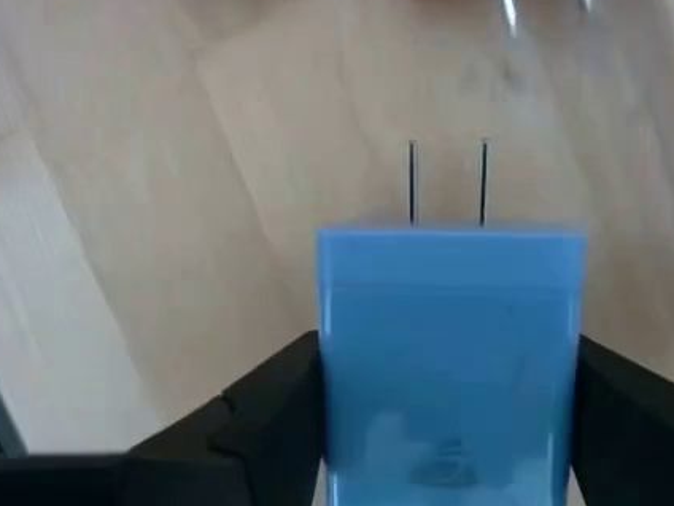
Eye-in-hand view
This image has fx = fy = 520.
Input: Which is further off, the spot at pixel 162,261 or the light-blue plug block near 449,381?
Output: the spot at pixel 162,261
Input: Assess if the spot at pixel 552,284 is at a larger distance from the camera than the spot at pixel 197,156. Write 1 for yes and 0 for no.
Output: 0
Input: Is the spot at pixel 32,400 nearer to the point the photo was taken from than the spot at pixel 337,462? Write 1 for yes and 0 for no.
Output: 0
